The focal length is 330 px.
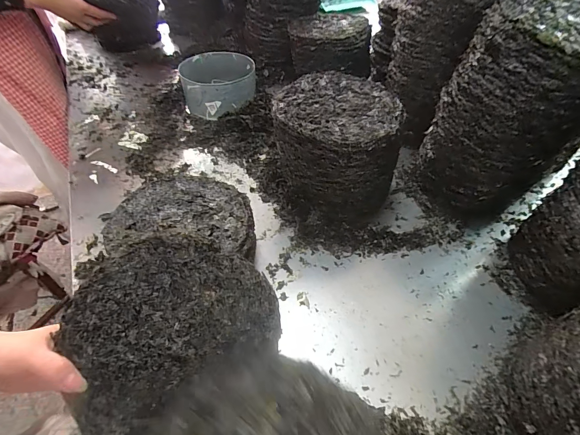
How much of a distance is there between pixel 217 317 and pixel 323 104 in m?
0.350

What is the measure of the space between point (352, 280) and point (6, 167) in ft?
4.865

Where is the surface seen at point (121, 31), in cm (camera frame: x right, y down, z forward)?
(-40.9, -45.1, 79.3)

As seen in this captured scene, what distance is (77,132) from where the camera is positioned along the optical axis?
0.732 metres

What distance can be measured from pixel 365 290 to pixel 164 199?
34.1cm

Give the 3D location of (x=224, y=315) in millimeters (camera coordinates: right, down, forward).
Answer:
(-67, 100, 334)

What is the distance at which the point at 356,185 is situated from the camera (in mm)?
508

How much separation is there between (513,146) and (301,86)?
329mm

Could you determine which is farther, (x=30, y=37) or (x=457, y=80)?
(x=30, y=37)

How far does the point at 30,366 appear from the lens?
0.862 feet

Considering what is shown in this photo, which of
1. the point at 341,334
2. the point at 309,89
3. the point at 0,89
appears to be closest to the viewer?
the point at 341,334

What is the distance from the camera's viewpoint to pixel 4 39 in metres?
0.657

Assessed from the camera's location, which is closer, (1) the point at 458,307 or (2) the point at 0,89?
(1) the point at 458,307

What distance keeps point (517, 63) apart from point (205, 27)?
37.53 inches

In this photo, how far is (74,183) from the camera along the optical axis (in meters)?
0.636

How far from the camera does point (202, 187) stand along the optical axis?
528mm

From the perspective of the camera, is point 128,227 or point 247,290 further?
point 128,227

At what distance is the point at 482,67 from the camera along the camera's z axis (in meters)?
0.446

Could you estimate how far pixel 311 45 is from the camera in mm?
779

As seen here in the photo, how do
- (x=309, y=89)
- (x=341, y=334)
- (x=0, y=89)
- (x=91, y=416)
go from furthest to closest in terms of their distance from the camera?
1. (x=0, y=89)
2. (x=309, y=89)
3. (x=341, y=334)
4. (x=91, y=416)

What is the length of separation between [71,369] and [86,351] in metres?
0.017

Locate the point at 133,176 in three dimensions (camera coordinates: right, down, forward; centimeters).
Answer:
(-31.0, -8.1, 64.8)

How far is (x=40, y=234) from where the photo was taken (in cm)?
82.7
